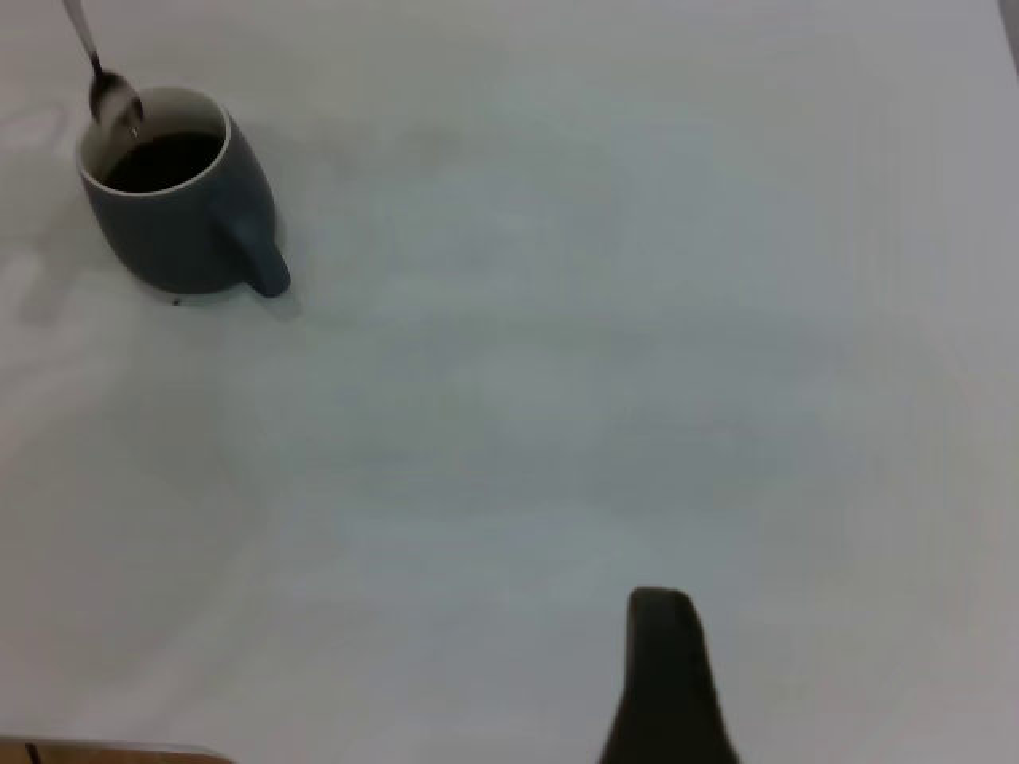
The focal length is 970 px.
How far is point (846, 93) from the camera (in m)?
0.643
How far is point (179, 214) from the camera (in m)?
0.504
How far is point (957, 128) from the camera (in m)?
0.628
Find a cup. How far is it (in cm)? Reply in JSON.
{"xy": [172, 199], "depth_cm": 49.5}
